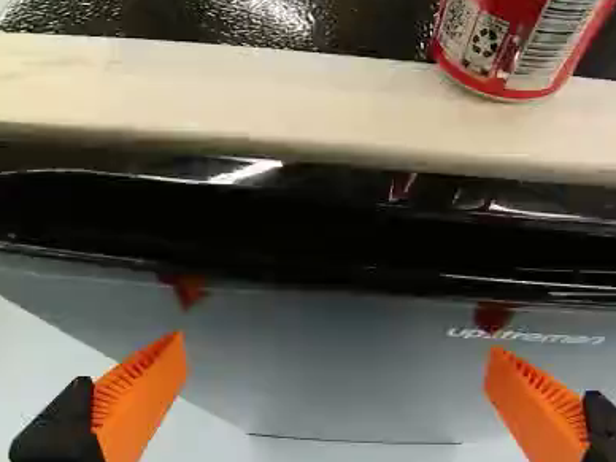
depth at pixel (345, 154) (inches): 5.2
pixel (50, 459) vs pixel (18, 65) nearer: pixel (50, 459)
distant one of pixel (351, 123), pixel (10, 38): pixel (10, 38)
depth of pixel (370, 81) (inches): 6.0
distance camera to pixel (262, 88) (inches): 5.9
